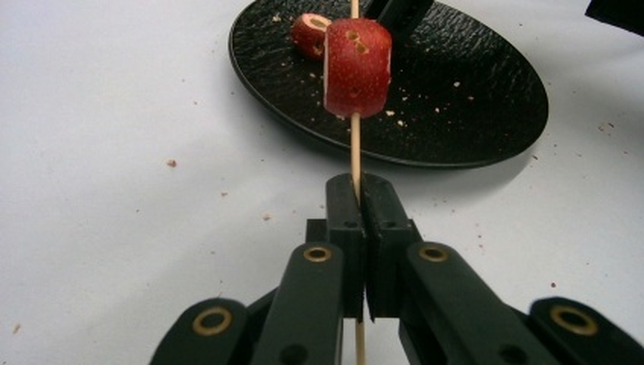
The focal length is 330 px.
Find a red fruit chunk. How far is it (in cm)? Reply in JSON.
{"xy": [359, 40], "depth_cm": 9.4}
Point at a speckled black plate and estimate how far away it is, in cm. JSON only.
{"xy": [462, 119], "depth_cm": 20.1}
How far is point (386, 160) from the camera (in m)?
0.15
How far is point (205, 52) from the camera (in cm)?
22.7
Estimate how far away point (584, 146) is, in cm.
22.0
